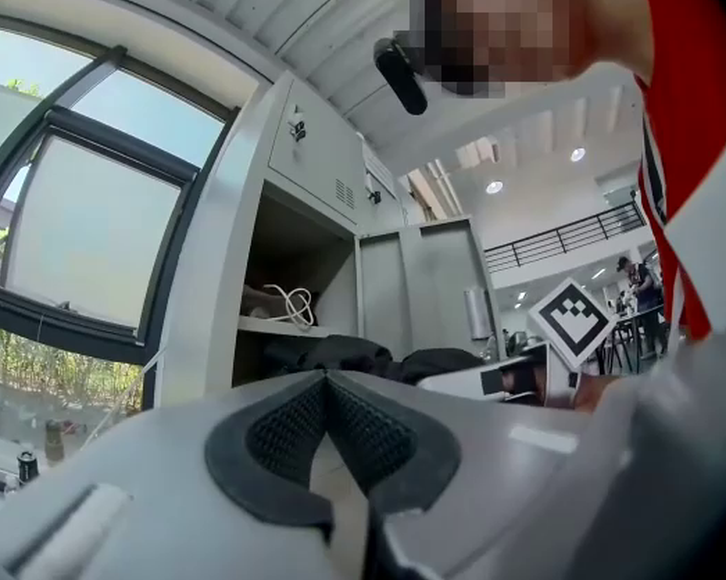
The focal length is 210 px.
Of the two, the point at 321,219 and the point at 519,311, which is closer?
the point at 321,219

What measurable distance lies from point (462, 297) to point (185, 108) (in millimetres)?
1698

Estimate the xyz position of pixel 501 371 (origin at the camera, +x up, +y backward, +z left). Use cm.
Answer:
(-7.0, -16.3, -11.9)

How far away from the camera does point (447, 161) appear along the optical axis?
454.9 cm

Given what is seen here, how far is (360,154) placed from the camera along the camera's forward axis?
0.60 m

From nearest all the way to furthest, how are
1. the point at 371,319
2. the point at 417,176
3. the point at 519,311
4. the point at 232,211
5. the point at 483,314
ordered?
the point at 232,211 < the point at 483,314 < the point at 371,319 < the point at 417,176 < the point at 519,311

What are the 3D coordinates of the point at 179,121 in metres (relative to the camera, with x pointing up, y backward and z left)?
(0.971, -0.695, 1.024)

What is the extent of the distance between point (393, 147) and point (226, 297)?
6.902 feet

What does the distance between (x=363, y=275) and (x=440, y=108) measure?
202.9 centimetres

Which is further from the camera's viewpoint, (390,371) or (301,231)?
(301,231)

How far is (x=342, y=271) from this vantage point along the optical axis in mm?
486

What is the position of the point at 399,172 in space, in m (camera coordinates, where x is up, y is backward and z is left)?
(1.121, -1.852, -0.376)

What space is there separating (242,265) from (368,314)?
0.27 m

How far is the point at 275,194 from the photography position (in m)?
0.31

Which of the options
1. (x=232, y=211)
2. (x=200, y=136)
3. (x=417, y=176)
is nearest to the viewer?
(x=232, y=211)

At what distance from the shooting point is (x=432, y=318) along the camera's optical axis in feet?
1.23

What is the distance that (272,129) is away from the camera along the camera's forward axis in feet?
1.00

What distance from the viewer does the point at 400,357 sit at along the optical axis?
0.38m

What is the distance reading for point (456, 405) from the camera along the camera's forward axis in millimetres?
75

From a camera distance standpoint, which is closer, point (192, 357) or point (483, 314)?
point (192, 357)

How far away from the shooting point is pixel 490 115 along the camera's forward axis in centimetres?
130.6

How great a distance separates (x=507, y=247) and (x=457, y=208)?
189.4cm

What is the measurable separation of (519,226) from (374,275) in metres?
6.97
